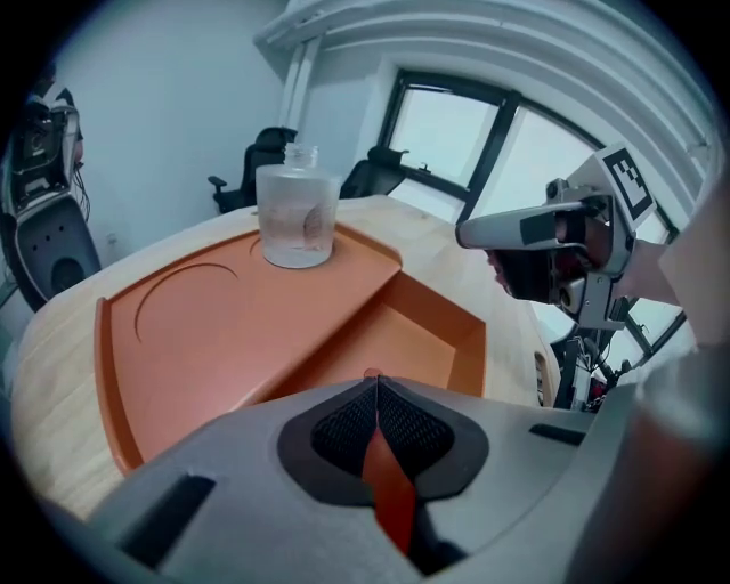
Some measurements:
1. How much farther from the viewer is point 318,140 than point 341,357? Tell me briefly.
About 1074 millimetres.
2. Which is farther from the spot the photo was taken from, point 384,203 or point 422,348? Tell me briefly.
Point 384,203 is deeper.
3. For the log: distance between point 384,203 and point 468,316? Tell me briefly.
It comes to 691 millimetres.
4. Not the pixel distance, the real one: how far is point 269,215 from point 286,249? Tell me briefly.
The distance is about 29 millimetres.
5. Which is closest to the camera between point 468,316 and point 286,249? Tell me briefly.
Point 286,249.
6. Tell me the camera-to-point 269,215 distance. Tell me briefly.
Roughly 108 millimetres from the viewpoint.
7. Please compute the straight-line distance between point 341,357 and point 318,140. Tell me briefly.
My estimate is 1846 millimetres.
